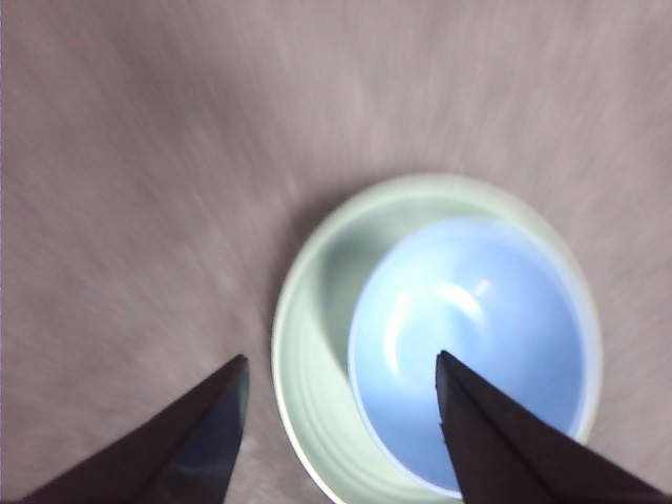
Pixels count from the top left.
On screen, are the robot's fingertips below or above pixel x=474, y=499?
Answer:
above
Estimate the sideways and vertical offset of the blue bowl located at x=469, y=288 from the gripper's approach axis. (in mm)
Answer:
81 millimeters to the right, 60 millimeters down
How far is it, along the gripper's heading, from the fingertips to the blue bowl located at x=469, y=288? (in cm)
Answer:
17.9 centimeters
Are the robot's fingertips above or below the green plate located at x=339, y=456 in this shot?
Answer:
above
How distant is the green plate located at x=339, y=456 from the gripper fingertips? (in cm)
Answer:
17.4 centimeters
